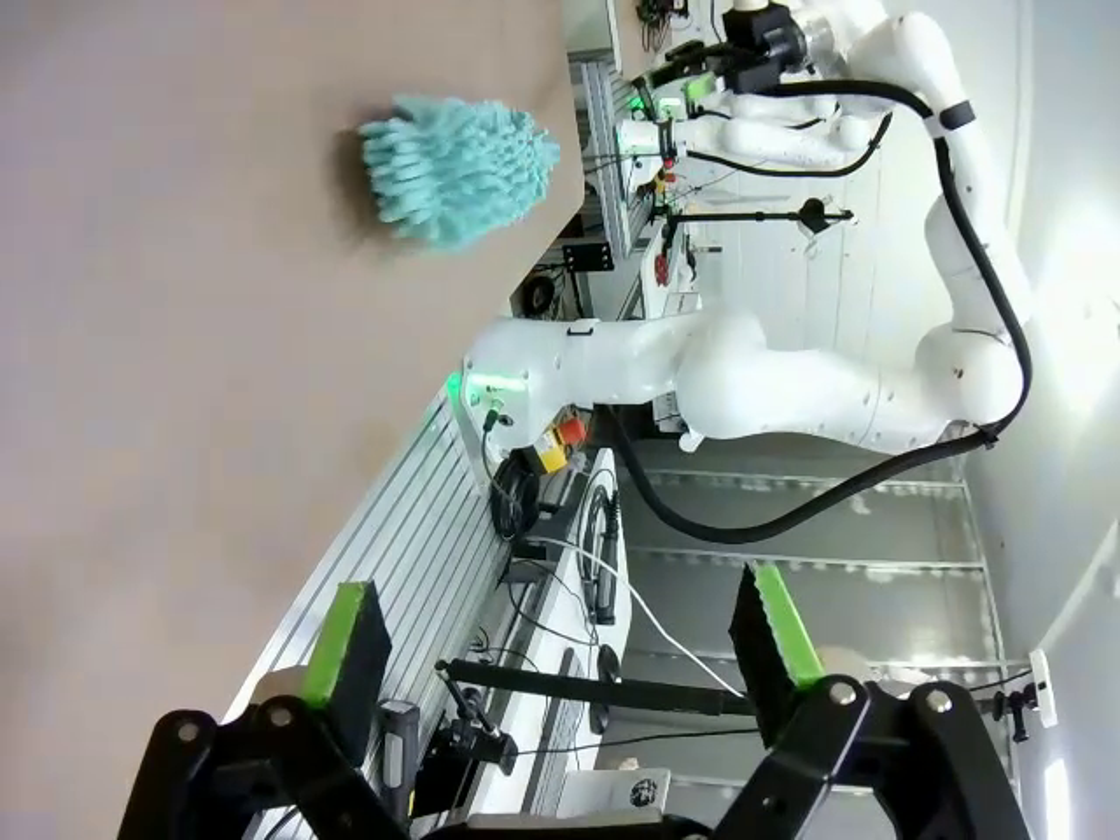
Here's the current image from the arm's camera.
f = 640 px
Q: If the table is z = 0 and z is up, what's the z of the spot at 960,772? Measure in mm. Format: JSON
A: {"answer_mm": 288}
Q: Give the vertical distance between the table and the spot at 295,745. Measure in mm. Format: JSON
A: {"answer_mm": 190}
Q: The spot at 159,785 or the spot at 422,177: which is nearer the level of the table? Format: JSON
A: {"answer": "spot at 422,177"}
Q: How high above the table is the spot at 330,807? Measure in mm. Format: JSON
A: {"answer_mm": 201}
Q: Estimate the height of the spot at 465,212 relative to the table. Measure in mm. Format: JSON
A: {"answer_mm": 45}
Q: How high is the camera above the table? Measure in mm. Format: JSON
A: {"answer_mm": 253}
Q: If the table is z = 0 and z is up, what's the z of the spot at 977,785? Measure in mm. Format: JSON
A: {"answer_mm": 291}
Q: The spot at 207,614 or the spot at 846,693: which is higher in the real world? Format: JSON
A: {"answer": "spot at 846,693"}
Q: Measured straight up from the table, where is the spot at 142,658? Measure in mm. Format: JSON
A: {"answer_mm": 0}
